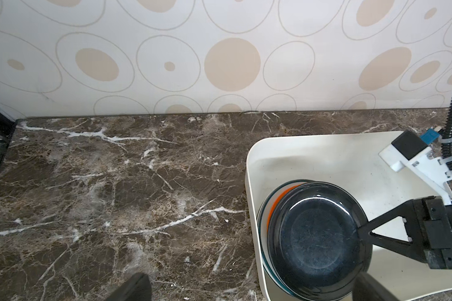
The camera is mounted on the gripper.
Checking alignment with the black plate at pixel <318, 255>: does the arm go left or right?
Hmm, right.
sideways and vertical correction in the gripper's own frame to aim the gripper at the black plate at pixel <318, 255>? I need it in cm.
You'd move 10.5 cm right and 16.4 cm down.
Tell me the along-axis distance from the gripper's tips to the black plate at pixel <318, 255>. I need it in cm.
16.2 cm in the pointing direction.
